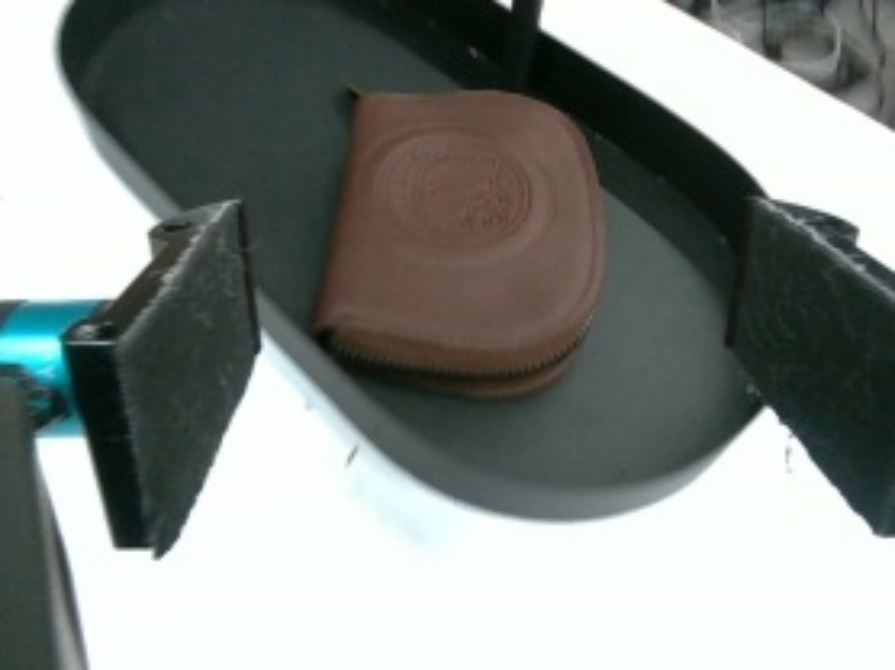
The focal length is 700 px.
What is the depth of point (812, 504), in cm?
20.1
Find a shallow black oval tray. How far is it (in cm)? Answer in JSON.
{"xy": [255, 14], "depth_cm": 31.3}
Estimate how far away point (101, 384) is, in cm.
7.3
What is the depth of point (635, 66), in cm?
34.2
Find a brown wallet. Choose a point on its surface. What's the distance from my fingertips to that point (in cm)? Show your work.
Where the fingertips would meet: at (492, 323), depth ~ 11.2 cm
Brown wallet: at (465, 275), depth ~ 20.2 cm
Ahead = object depth - fingertip depth = 20.2 - 11.2 = 9.0 cm
Right of the fingertips ~ -0.1 cm
Down from the fingertips ~ -0.9 cm
Straight-line distance = sqrt(ahead**2 + right**2 + down**2) = sqrt(9.0**2 + (-0.1)**2 + (-0.9)**2) = 9.0 cm
